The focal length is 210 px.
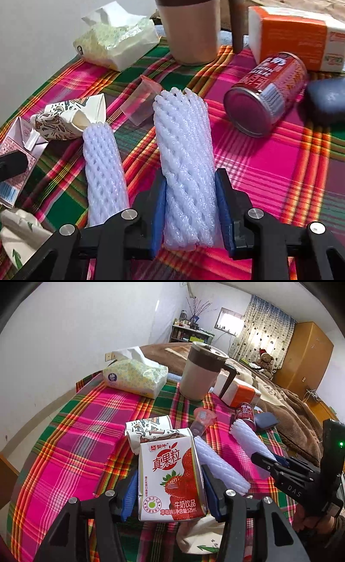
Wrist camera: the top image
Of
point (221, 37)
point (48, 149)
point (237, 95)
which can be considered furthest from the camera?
point (221, 37)

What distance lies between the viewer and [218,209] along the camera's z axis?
0.101 meters

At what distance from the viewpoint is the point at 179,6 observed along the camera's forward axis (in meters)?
0.204

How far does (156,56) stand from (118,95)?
0.099 metres

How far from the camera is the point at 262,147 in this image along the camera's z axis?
0.170m

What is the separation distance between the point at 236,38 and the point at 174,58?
100 mm

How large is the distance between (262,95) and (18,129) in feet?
0.651

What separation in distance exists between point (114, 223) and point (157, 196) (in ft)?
0.087

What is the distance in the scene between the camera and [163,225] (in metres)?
0.098

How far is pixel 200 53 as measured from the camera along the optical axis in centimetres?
26.0

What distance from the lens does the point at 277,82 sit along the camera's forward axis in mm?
153

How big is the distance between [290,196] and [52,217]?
0.687 ft

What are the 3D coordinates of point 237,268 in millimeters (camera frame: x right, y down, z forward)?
(41, 87, 114)

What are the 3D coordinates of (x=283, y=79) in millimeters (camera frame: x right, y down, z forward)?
(96, -51, 156)

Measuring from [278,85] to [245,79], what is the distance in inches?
1.14

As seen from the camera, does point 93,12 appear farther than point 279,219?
Yes

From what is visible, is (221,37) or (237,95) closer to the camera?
(237,95)

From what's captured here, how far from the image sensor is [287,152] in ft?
0.527

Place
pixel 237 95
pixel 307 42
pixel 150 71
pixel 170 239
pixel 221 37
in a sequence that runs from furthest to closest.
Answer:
pixel 221 37, pixel 150 71, pixel 307 42, pixel 237 95, pixel 170 239

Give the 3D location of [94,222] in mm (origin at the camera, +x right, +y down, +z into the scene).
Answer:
(-55, 58, 130)

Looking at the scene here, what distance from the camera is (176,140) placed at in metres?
0.119

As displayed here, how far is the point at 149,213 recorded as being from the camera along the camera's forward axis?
3.29 inches

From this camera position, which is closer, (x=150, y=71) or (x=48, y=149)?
(x=48, y=149)
